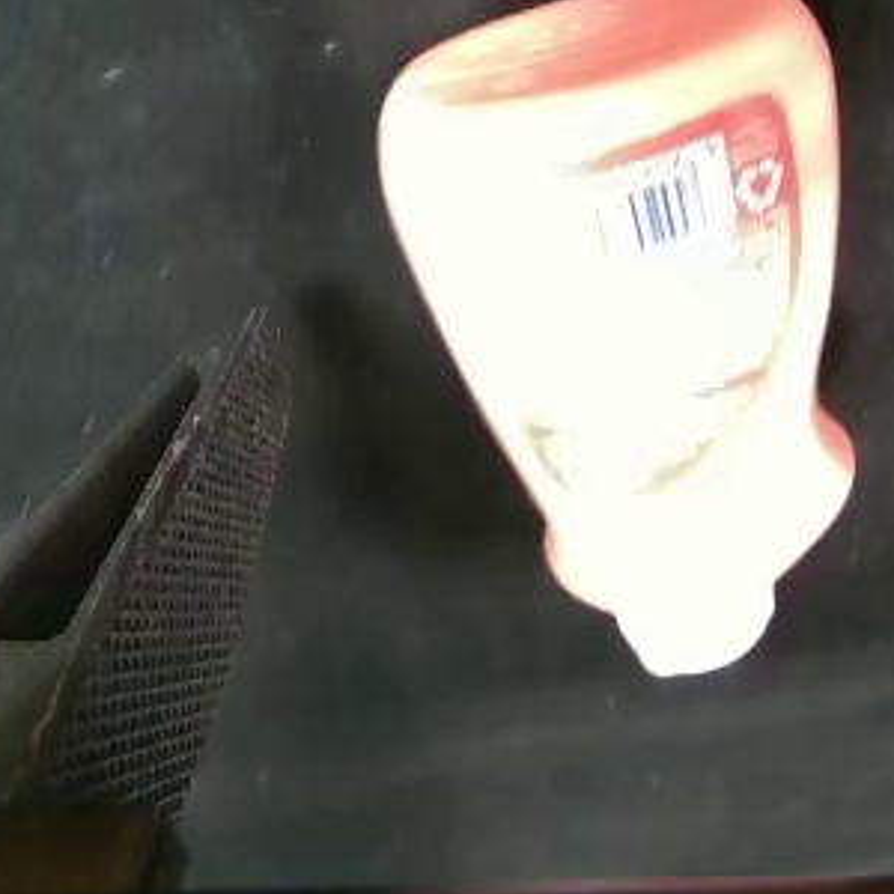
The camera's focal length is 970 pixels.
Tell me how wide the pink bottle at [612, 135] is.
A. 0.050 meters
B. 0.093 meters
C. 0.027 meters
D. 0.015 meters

A

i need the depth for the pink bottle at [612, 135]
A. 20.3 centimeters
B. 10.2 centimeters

B

